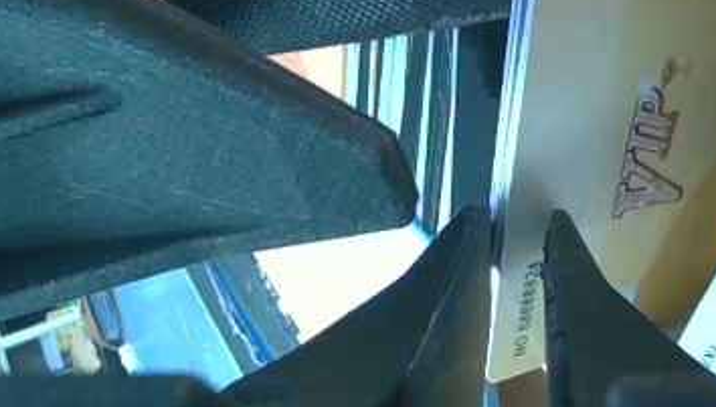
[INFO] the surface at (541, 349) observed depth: 16.3 centimeters
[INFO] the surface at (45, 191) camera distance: 12.3 centimeters
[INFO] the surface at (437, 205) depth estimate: 18.0 centimeters
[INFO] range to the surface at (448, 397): 9.2 centimeters
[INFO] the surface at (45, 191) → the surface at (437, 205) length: 8.0 centimeters
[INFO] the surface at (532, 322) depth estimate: 15.8 centimeters
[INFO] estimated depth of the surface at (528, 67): 12.3 centimeters
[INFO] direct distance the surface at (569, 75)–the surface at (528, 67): 0.7 centimeters
